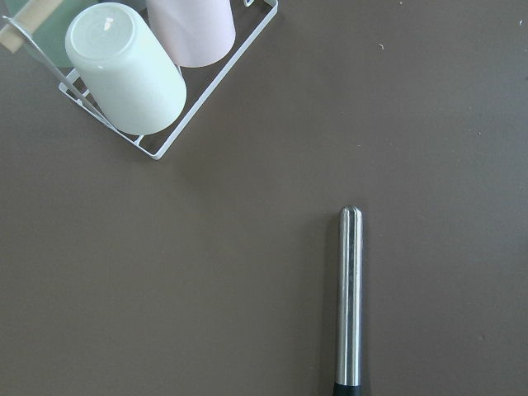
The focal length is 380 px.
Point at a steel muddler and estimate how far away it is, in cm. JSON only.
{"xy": [351, 298], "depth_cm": 38.2}
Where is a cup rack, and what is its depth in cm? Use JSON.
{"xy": [195, 109], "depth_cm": 42.2}
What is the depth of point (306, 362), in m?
0.384
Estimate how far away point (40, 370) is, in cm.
37.4
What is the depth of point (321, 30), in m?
0.448
